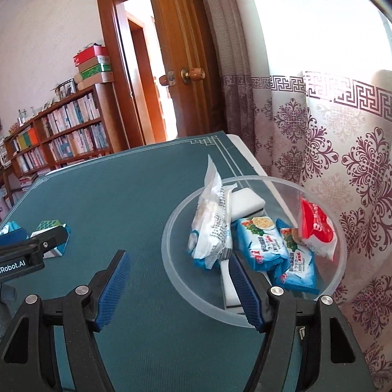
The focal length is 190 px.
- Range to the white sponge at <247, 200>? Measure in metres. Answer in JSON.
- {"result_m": 0.251}
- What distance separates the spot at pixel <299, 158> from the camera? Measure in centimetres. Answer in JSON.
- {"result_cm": 54.6}
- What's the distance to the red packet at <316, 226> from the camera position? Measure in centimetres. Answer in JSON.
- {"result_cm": 15.7}
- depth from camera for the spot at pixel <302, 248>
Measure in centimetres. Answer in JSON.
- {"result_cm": 17.8}
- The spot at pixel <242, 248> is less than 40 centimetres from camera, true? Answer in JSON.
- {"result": true}
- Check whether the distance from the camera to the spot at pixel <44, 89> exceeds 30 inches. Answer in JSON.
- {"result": true}
